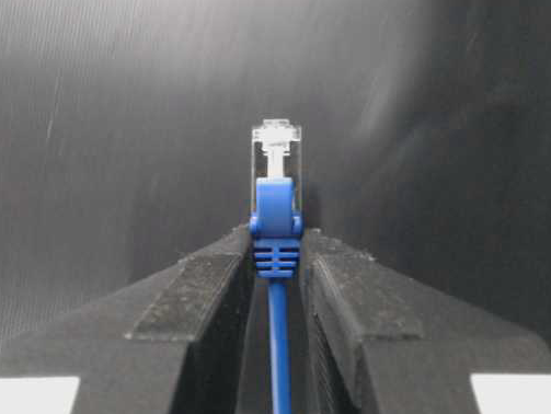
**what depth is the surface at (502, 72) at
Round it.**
Around 20 centimetres.

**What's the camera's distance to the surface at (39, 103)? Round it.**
Around 20 centimetres.

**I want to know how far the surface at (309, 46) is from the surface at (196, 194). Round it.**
Around 5 centimetres.

